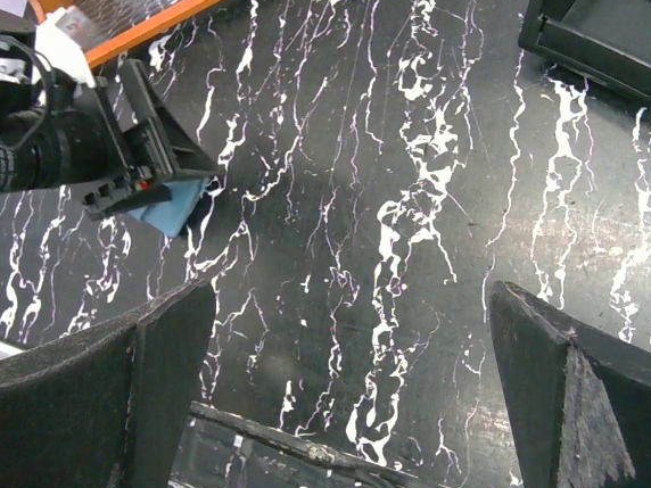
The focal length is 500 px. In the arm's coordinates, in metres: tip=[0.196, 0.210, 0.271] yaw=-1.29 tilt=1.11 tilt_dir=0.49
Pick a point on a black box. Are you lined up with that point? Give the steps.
Black box: at (633, 15)
Where the gripper would land if it went straight down: (489, 315)
Gap right in the picture: about 0.124 m
Gap up in the picture: about 0.227 m
Picture right, in the arm's axes = (cos(yaw), sin(yaw)) = (cos(-1.29), sin(-1.29)) = (0.277, -0.961)
Picture up, in the arm's axes = (-sin(yaw), cos(yaw)) = (0.961, 0.277)
Move = gap right * picture right + gap up * picture up = 0.124 * (0.277, -0.961) + 0.227 * (0.961, 0.277) = (0.252, -0.056) m
Target = tip + move = (0.196, 0.210) + (0.252, -0.056) = (0.448, 0.154) m
Distance to move = sqrt(0.252^2 + (-0.056)^2) = 0.258 m
Lined up (within 0.02 m)? 0.258 >= 0.02, so no
